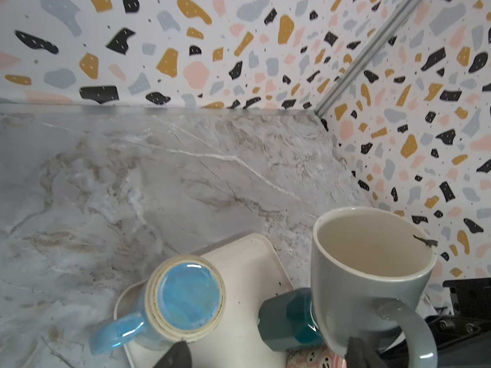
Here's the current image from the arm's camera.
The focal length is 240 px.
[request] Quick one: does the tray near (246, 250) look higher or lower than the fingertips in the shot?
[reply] Higher.
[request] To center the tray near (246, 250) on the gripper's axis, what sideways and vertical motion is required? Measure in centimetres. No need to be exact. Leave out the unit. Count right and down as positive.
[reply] (-4, 16)
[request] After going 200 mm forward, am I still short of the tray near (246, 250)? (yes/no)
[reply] Yes.
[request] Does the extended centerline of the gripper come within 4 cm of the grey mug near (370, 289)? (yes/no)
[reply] No.
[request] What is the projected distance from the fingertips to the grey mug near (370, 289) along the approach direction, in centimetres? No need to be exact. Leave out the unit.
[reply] 5
